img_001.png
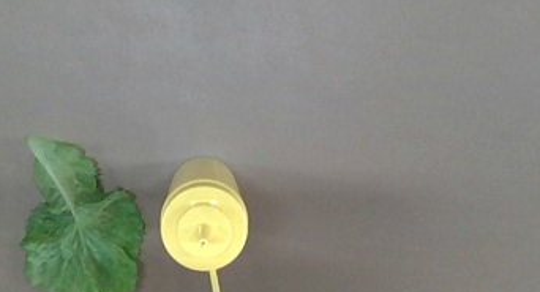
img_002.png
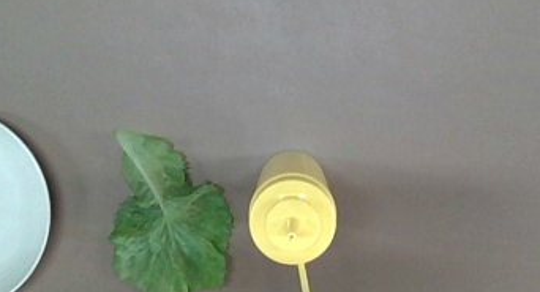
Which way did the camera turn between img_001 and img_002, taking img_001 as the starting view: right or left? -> left
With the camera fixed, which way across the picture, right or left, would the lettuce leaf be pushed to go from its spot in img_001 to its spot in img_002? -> right
